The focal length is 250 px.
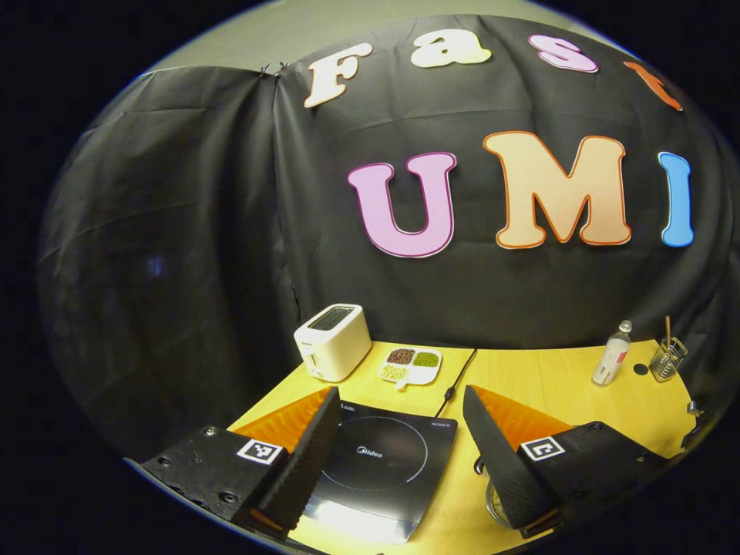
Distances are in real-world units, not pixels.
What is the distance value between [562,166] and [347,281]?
641 millimetres

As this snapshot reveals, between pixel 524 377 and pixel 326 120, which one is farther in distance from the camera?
pixel 326 120

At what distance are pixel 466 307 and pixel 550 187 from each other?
0.370 metres

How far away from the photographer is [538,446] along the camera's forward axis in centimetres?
5.3

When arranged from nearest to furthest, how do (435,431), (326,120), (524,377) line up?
1. (435,431)
2. (524,377)
3. (326,120)

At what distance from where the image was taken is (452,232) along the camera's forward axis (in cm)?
50.9

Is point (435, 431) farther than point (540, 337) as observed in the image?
No

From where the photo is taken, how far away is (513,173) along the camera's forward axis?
392mm

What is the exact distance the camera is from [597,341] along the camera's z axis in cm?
40.0

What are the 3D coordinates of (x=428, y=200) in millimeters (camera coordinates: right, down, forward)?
(125, -196, 510)

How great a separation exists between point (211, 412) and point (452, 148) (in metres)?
1.030

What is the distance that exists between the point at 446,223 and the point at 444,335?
12.68 inches

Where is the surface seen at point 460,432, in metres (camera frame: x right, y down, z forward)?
(0.158, 0.328, 0.348)

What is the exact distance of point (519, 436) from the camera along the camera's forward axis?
0.224 feet

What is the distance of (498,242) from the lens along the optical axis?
1.509 feet

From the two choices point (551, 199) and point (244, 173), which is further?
point (244, 173)

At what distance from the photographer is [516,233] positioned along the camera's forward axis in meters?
0.434

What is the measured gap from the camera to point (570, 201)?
1.154 ft

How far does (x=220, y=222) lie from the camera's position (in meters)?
0.619

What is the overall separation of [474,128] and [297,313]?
81.5 cm

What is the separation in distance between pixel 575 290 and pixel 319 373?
63.9cm

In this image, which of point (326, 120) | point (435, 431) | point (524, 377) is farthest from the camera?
point (326, 120)

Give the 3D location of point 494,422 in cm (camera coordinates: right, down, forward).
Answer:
(5.7, 7.8, 8.7)
